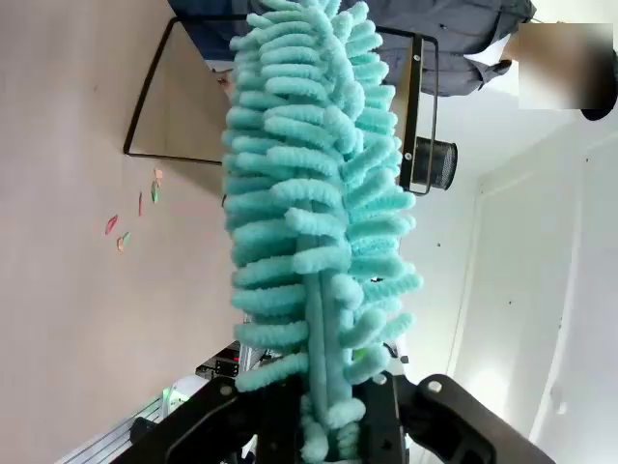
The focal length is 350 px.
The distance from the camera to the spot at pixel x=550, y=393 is 1.8 m.
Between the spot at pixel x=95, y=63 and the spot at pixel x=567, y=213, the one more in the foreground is the spot at pixel x=95, y=63.
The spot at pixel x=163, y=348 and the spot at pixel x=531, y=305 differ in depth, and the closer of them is the spot at pixel x=163, y=348.
